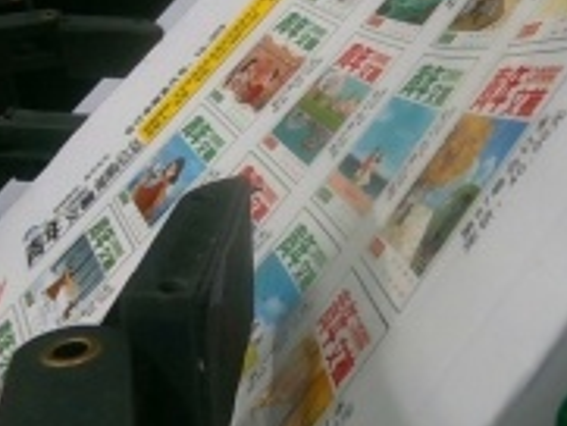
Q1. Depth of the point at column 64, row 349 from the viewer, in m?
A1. Depth: 0.070 m.

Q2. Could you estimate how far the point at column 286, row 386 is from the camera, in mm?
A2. Maybe 91 mm.

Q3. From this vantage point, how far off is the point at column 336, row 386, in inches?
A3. It's roughly 3.3 in from the lens.

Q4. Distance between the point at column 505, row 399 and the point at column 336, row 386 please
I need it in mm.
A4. 25 mm

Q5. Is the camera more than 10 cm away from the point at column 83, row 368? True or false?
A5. false

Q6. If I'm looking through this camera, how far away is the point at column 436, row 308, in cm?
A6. I'd say 7.6 cm.

